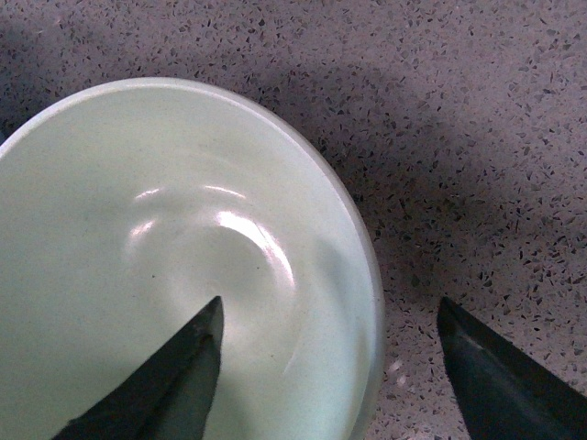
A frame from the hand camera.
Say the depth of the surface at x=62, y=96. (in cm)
17.0 cm
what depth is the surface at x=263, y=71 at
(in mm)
152 mm
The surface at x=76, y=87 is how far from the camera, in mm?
168 mm
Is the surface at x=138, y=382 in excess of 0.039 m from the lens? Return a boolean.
true
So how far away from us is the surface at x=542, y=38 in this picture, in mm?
132 mm
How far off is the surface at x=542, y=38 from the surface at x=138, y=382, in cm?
16.8 cm
